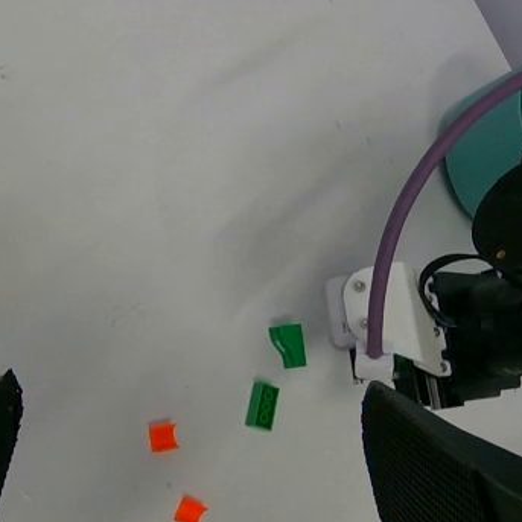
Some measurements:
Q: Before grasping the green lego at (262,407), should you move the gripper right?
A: Yep
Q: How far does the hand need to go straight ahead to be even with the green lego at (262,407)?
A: 138 millimeters
